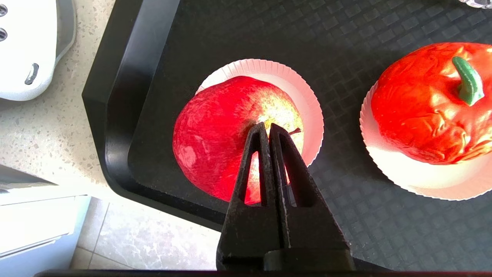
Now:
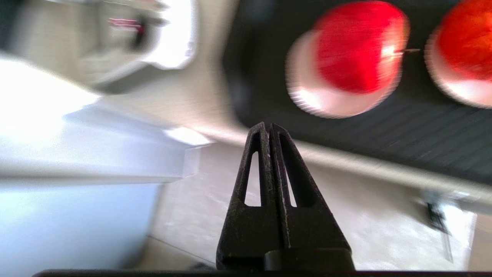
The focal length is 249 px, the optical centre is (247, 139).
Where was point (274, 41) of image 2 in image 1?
[175, 71]
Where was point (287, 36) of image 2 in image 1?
[192, 66]
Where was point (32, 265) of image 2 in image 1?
out of view
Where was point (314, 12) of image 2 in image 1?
[229, 38]
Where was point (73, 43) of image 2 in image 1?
out of view
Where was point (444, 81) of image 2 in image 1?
[377, 156]
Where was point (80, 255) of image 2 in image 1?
out of view
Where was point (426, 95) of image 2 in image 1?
[356, 165]
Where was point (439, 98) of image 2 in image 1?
[372, 172]
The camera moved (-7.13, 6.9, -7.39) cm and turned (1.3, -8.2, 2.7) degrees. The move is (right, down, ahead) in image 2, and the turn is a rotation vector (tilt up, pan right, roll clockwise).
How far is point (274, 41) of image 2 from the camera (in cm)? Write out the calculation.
In image 1: (175, 71)
Lens distortion: small
Corrected for the turn = (175, 71) rotated by (-1.3, 8.2, -2.7) degrees = (210, 82)
Disparity in x = 210 − 274 = -64 px
Pixels from centre = 210 − 247 = -37 px
Depth = (focal length × move right − pixels from centre × move ahead) ÷ disparity = (249 × (-7.13) − (-37) × (-7.39)) ÷ (-64) = (-1775.37 − 273.43) ÷ (-64) = -2048.8 ÷ (-64) = 32.0 cm
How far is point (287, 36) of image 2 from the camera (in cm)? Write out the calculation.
In image 1: (192, 66)
Lens distortion: small
Corrected for the turn = (192, 66) rotated by (-1.3, 8.2, -2.7) degrees = (226, 75)
Disparity in x = 226 − 287 = -61 px
Pixels from centre = 226 − 247 = -21 px
Depth = (focal length × move right − pixels from centre × move ahead) ÷ disparity = (249 × (-7.13) − (-21) × (-7.39)) ÷ (-61) = (-1775.37 − 155.19) ÷ (-61) = -1930.56 ÷ (-61) = 31.6 cm
